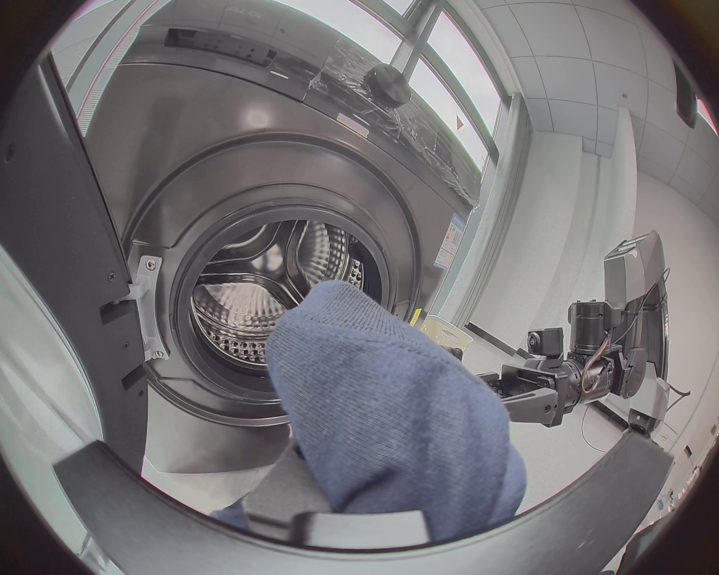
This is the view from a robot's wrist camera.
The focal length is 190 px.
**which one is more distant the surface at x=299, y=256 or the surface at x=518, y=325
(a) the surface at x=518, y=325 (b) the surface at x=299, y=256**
(a)

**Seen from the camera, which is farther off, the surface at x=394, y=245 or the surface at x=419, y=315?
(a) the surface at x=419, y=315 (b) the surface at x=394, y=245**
(a)

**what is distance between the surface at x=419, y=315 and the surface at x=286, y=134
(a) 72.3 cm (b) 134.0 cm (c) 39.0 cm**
(c)

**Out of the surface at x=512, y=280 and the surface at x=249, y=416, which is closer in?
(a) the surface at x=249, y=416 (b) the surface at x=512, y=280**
(a)

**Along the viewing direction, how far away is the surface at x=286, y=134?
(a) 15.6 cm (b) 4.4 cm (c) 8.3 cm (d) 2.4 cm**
(a)

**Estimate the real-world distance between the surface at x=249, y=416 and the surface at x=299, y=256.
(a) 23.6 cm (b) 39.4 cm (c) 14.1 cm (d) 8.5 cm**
(b)

